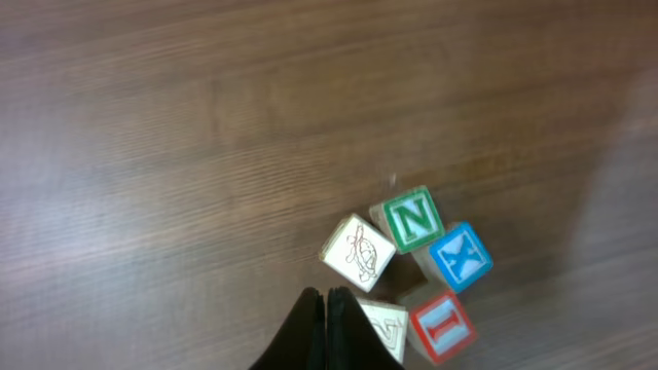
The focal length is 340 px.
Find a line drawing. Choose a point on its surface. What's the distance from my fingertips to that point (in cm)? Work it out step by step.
Where the fingertips would meet: pixel (326, 303), depth ≈ 9.5 cm
Line drawing: pixel (362, 255), depth ≈ 18.2 cm
Ahead = object depth − fingertip depth = 18.2 − 9.5 = 8.7 cm
Right of the fingertips ≈ 1.9 cm
Down from the fingertips ≈ 0.4 cm
Total distance = √(ahead² + right² + down²) = √(8.7² + 1.9² + 0.4²) = 8.9 cm
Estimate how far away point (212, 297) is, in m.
0.197
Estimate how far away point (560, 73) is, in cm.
25.5
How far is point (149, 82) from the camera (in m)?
0.213
